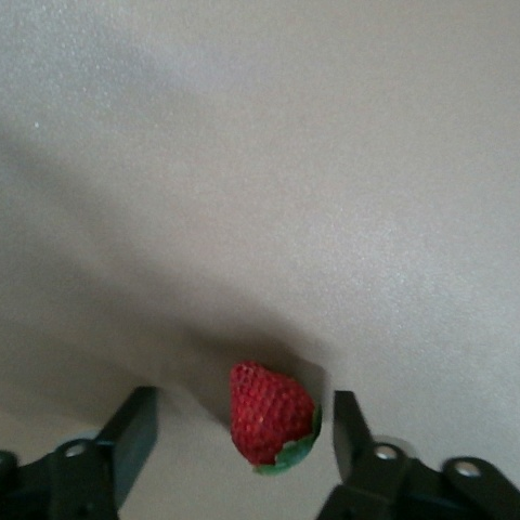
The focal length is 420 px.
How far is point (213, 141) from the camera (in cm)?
13.5
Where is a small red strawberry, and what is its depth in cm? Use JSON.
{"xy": [274, 416], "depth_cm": 13.5}
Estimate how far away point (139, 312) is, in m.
0.141
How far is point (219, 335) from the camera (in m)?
0.147
